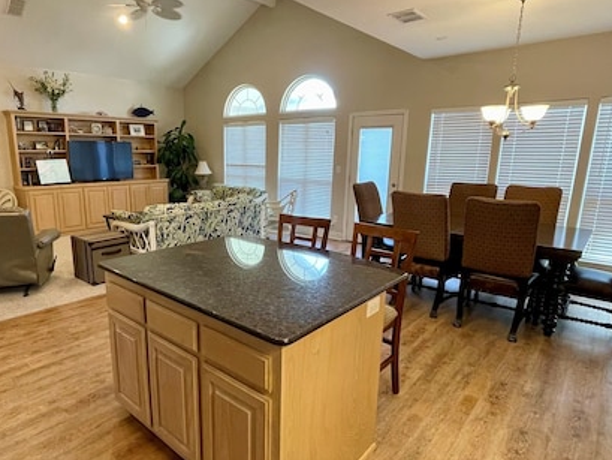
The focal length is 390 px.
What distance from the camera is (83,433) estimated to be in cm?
194

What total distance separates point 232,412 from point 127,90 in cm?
779

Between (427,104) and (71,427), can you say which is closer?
(71,427)

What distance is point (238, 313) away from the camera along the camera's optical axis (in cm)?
139

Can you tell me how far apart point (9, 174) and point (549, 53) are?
7970 mm

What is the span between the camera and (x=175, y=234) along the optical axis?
4.17 m

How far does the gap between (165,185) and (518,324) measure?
6.79 metres

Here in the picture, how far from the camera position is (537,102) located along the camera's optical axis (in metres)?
5.08

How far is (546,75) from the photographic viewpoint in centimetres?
496

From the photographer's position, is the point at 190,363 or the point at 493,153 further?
the point at 493,153

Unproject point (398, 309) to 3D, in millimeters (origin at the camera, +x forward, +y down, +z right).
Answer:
(2306, 452, 504)

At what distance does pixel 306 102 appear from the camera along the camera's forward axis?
22.3ft

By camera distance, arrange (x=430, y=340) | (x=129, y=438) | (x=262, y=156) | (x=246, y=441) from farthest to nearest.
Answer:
(x=262, y=156), (x=430, y=340), (x=129, y=438), (x=246, y=441)

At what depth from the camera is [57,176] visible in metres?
6.39

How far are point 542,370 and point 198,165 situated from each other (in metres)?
7.02

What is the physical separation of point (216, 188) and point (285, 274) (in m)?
4.61

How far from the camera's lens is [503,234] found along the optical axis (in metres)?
3.23

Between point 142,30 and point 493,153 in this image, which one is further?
point 142,30

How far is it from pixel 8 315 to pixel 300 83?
18.0 feet

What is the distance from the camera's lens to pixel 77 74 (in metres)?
6.72

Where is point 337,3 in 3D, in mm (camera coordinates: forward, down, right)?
(3377, -1892, 232)

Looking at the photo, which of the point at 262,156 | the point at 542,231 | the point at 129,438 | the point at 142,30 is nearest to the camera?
the point at 129,438

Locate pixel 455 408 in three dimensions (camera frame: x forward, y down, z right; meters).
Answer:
(2.44, 1.06, 0.86)
